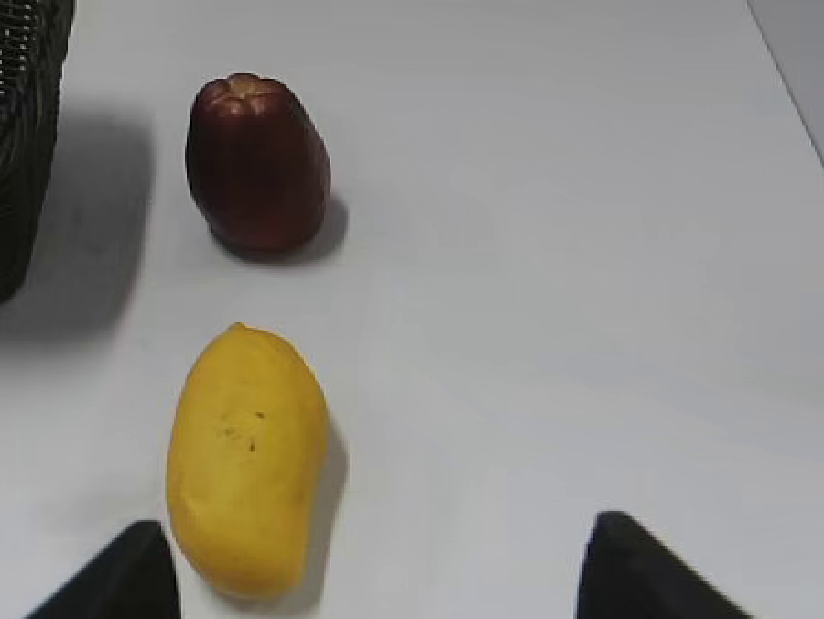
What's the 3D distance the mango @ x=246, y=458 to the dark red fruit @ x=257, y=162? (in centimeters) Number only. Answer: 17.5
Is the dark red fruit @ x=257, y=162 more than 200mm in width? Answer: no
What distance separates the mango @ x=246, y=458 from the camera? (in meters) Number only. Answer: 0.349
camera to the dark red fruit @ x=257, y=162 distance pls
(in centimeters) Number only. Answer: 45.0
